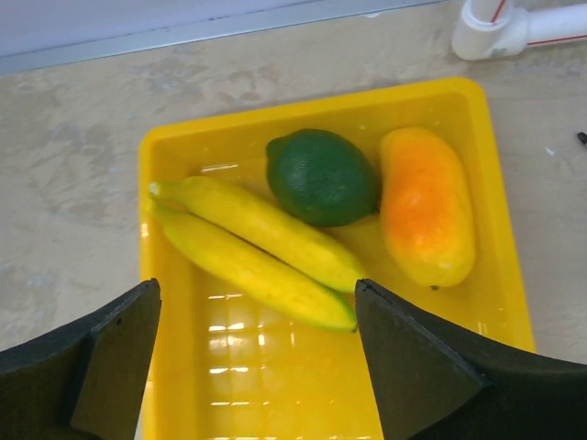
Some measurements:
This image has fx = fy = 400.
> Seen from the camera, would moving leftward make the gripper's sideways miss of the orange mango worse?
yes
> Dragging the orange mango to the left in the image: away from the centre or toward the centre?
toward the centre
